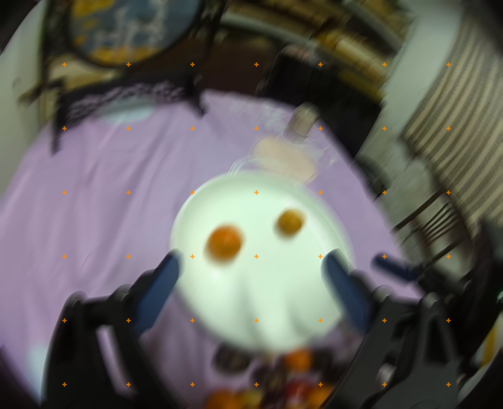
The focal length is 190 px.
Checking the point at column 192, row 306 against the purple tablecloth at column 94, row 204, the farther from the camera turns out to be the purple tablecloth at column 94, row 204.
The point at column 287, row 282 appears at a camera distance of 9.5 inches.
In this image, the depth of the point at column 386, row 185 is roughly 49.8 inches.
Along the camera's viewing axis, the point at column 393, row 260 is 6.3 inches out.
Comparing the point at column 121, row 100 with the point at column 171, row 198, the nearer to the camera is the point at column 171, row 198.
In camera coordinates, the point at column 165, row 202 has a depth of 10.2 inches.
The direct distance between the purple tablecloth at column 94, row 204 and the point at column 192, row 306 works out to 7.9 inches.
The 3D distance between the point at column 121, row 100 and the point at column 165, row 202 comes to 12.4 inches.
